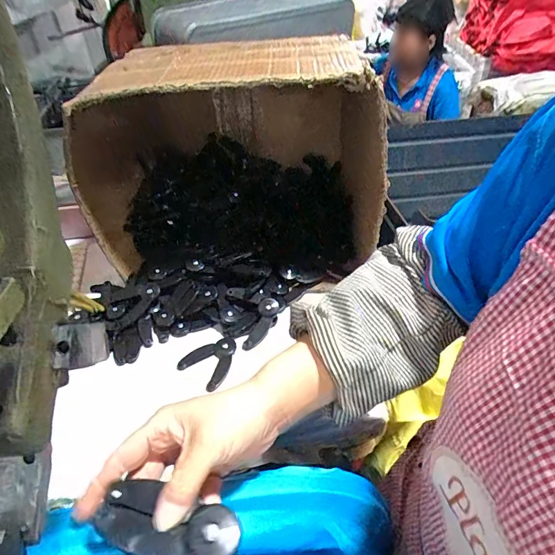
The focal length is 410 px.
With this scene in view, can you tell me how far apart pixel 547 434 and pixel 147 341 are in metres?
0.571

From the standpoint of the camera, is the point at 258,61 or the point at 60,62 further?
the point at 60,62

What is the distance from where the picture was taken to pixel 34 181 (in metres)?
0.171

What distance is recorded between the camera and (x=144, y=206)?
728 mm

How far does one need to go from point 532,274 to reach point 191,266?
56.0 cm

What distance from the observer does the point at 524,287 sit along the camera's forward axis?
0.227m

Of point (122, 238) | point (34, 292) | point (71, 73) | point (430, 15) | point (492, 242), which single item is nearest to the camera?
point (34, 292)

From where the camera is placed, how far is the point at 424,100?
5.754 feet

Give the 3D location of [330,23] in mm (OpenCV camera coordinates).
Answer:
(134, -641, 1021)

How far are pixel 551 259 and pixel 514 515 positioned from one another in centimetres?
13.0

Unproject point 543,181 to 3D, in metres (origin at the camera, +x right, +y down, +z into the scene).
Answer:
(0.154, -0.055, 0.235)

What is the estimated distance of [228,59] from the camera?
0.611 m

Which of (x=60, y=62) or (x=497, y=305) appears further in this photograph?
(x=60, y=62)

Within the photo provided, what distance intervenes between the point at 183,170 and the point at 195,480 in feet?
2.243

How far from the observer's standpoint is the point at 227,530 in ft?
0.845

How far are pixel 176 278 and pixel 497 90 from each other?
1.960m

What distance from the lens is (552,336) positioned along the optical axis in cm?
20.0

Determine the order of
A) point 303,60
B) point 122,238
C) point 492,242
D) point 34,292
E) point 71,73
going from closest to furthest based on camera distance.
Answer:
point 34,292 → point 492,242 → point 303,60 → point 122,238 → point 71,73

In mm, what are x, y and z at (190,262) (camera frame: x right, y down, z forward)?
(-152, -25, 704)

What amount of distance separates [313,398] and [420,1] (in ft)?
5.921

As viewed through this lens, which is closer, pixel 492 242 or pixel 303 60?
pixel 492 242

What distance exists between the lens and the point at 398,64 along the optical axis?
1621mm

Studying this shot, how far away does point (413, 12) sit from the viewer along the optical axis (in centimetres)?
158.0
